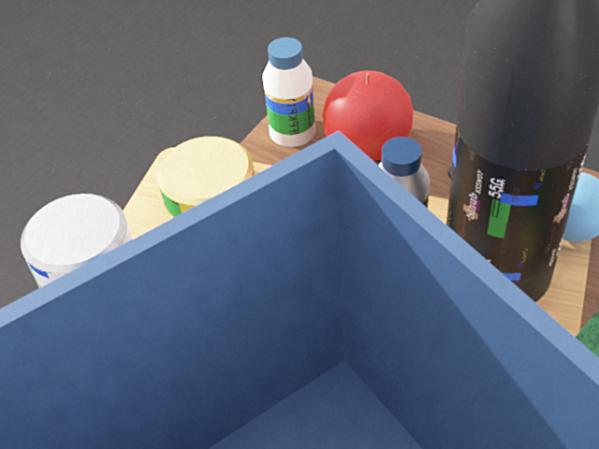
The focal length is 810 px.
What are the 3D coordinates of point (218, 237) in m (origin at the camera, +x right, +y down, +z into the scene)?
(-0.043, 0.007, 0.437)

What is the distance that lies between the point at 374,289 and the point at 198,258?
0.118 meters

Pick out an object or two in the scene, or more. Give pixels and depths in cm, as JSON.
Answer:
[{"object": "can", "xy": [201, 171], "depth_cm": 71.0}, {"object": "bottle", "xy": [289, 94], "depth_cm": 73.0}]

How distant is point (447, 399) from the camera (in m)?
0.483

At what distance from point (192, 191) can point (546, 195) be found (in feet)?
0.981

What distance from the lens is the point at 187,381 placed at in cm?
50.4

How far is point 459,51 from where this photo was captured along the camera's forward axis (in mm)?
2305

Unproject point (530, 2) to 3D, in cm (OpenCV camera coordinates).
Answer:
(12.8, -12.4, 45.2)

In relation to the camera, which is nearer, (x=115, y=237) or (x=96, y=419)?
(x=96, y=419)

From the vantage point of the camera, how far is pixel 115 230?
0.568 m

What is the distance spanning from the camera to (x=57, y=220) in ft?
1.898

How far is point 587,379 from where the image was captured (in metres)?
0.347

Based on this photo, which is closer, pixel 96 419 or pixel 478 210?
pixel 96 419

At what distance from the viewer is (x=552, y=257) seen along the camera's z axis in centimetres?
60.4

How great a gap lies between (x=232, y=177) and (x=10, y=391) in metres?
0.327

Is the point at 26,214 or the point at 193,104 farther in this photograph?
the point at 193,104

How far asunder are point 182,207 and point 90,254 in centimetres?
15.1

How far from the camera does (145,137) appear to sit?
2.147 metres
